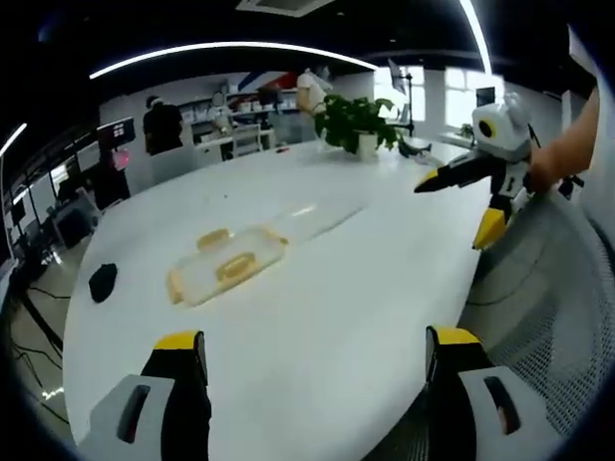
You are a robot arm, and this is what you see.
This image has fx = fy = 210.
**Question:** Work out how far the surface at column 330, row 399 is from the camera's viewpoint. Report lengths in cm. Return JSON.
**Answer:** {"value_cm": 13.9}

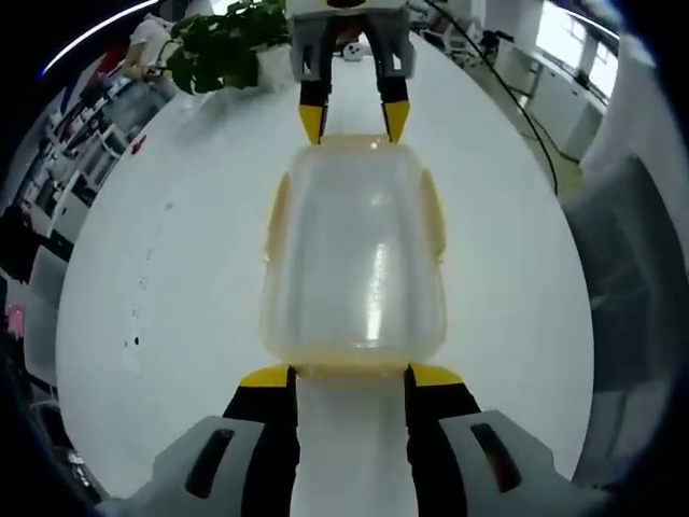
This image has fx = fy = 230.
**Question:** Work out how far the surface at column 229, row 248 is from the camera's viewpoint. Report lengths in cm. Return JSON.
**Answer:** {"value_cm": 22.9}

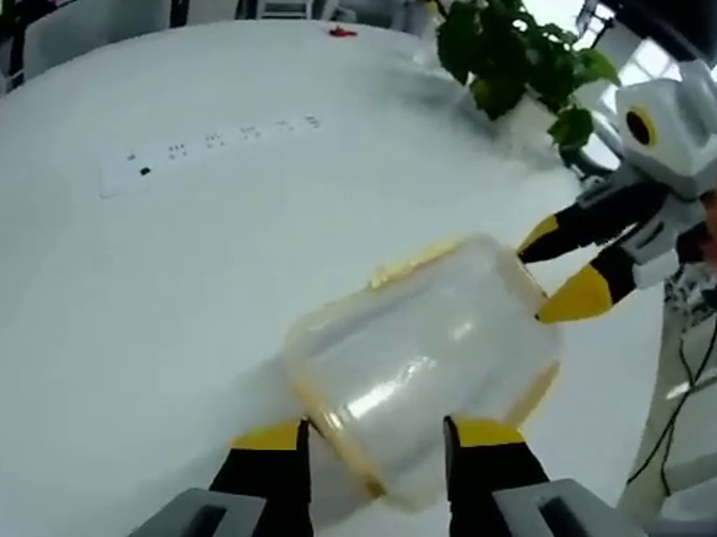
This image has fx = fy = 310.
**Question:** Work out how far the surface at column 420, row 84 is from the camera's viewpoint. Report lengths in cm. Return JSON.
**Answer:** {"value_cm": 55.5}

